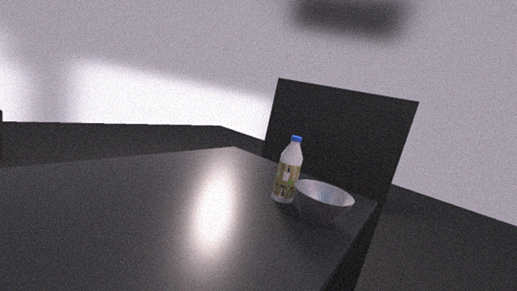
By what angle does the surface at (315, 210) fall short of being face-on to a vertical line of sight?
61°.
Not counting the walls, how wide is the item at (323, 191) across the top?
6.1 inches.
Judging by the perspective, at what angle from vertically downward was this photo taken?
78°.
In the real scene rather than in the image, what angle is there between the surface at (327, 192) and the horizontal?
64°.
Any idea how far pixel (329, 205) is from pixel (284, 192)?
6.6 inches.
